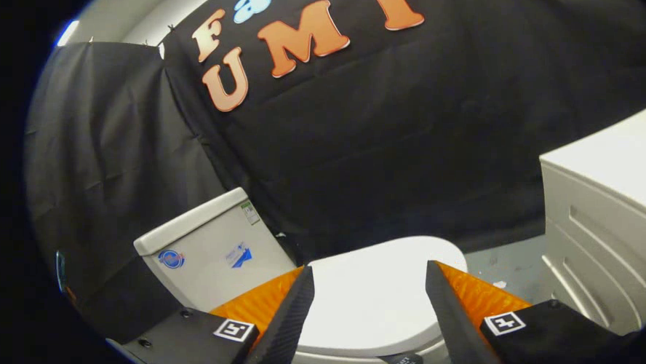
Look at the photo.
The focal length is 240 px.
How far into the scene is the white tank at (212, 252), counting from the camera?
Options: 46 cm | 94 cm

46 cm

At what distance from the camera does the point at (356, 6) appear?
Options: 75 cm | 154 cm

75 cm

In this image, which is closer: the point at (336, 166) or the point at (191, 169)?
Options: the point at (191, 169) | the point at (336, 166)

the point at (336, 166)

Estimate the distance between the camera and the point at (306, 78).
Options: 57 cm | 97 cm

97 cm

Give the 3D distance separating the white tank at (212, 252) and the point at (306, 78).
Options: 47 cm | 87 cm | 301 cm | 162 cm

87 cm

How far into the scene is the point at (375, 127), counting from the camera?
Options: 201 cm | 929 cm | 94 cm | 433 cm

94 cm

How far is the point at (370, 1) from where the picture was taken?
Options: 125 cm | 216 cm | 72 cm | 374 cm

72 cm

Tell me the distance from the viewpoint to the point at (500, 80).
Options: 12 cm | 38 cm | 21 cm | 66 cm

66 cm

